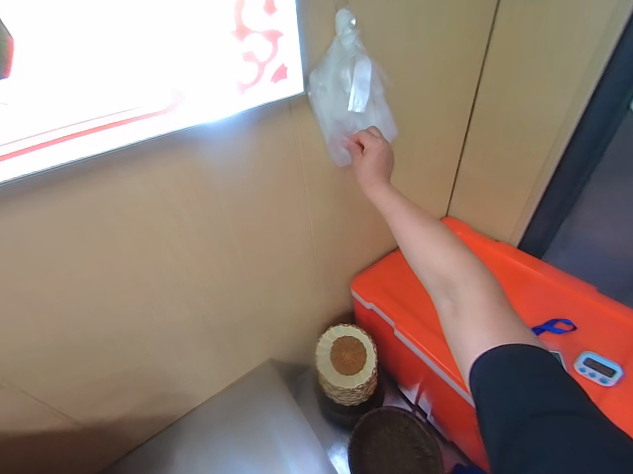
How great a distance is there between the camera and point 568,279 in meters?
0.802

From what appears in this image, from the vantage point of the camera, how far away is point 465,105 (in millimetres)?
829

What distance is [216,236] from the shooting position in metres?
0.562

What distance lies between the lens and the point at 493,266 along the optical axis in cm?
94.1

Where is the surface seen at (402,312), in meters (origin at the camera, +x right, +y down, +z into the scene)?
(0.222, 0.196, 0.748)

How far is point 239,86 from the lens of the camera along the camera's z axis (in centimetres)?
41.3

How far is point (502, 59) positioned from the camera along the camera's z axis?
2.358 ft

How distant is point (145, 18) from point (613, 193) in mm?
1239

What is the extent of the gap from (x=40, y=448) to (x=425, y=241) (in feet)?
2.583

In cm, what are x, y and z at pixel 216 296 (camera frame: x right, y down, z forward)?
(-22.5, 13.5, 64.3)

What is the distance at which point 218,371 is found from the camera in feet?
2.398

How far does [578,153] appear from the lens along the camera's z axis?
27.31 inches

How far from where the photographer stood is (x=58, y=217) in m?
0.408

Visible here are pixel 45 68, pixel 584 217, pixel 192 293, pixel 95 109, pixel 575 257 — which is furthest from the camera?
pixel 575 257

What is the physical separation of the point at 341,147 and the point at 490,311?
0.376 m

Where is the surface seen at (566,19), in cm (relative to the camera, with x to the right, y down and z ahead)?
(50.6, -44.0, 59.1)

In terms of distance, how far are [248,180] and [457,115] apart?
2.197ft

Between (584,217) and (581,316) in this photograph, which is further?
(584,217)

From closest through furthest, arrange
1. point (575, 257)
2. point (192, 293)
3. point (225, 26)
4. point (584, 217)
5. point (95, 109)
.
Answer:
point (95, 109) < point (225, 26) < point (192, 293) < point (584, 217) < point (575, 257)

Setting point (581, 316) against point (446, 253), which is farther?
point (581, 316)

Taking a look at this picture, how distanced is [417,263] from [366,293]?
438 mm

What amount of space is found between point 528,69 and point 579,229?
0.741 meters

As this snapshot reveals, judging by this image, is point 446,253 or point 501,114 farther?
point 501,114
